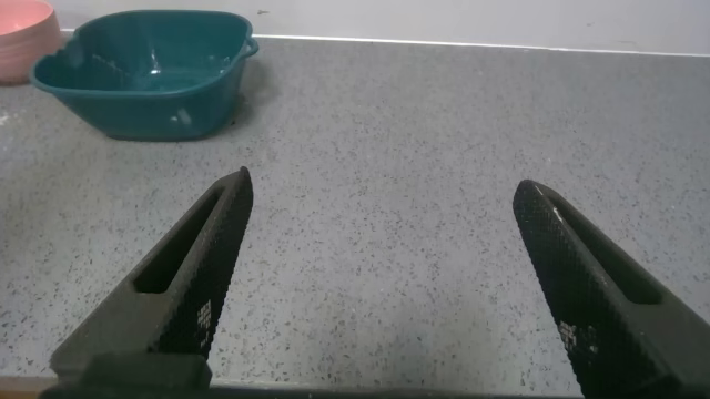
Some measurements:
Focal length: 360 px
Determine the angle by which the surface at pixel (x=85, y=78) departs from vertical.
Approximately 14°.
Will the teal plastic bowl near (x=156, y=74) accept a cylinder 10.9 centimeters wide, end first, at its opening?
Yep.
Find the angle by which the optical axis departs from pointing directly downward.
Approximately 43°.
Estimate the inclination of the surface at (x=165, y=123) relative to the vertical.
Approximately 18°.
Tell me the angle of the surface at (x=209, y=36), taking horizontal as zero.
Approximately 75°.
